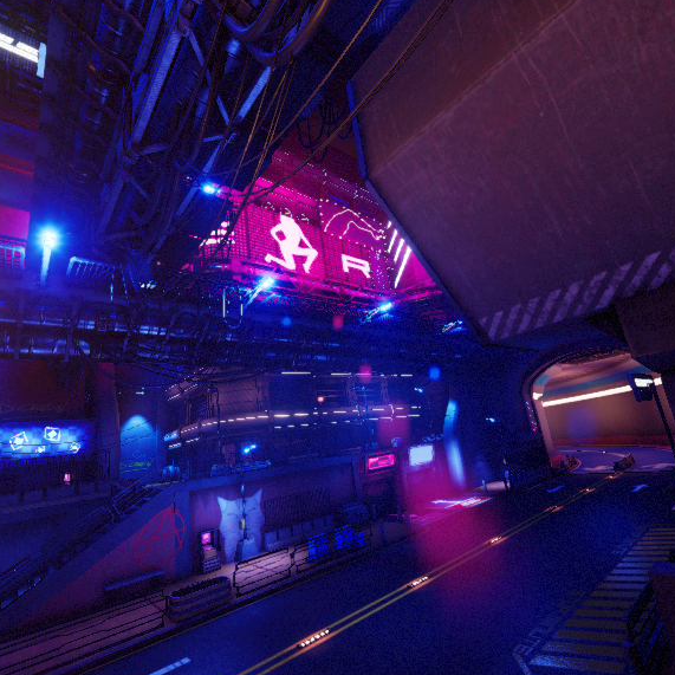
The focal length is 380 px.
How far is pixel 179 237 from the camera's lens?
23.6m

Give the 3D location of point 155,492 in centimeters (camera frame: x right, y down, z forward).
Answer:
(-1099, 942, 2314)

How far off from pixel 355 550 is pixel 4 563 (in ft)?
60.8

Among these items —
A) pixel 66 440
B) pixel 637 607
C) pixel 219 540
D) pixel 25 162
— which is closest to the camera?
pixel 637 607

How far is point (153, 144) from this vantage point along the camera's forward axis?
34.6 ft

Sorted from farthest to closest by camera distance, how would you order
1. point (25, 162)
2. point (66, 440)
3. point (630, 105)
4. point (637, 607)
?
point (25, 162) → point (66, 440) → point (637, 607) → point (630, 105)

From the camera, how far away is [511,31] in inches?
230

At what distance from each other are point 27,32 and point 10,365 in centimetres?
3076

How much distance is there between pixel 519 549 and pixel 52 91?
85.1 feet

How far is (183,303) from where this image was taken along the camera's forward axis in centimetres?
1690

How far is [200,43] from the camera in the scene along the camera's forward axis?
862 cm

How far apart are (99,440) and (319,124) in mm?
70908

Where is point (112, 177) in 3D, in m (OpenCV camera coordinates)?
(-7.67, -5.45, 13.35)

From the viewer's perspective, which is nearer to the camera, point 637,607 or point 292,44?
point 292,44

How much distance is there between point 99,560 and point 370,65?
72.7 feet

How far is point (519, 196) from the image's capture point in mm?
6964

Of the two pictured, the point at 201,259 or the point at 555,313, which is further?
the point at 201,259

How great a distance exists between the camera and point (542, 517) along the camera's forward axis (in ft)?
71.5

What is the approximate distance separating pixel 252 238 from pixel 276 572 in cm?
2641

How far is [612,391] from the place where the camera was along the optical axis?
192 feet

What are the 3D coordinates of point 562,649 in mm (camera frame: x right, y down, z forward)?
(5638, 7829, 9143)

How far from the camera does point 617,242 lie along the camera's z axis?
6663 mm

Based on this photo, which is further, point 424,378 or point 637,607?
point 424,378
